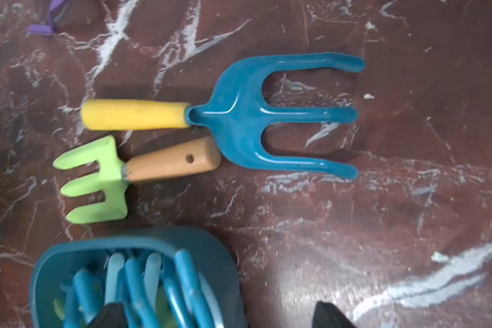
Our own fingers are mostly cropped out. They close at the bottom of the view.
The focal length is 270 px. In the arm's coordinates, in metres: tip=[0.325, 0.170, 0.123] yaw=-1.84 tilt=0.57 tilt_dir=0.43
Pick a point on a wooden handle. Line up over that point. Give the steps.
Wooden handle: at (193, 157)
Spot straight below the gripper: (276, 230)
Offset right in the picture ≈ -0.054 m
Offset up in the picture ≈ 0.050 m
Picture right, in the arm's axes = (cos(yaw), sin(yaw)) = (cos(-1.84), sin(-1.84)) = (-0.266, -0.964)
Picture up, in the arm's axes = (-sin(yaw), cos(yaw)) = (0.964, -0.266)
Move = offset right × picture right + offset up × picture up = -0.054 × (-0.266, -0.964) + 0.050 × (0.964, -0.266) = (0.063, 0.039) m
Goal = tip + move = (0.325, 0.170) + (0.063, 0.039) = (0.388, 0.209) m
Distance to move = √(0.063² + 0.039²) = 0.074 m
Already lined up (within 0.02 m)? 0.074 ≥ 0.02, so no
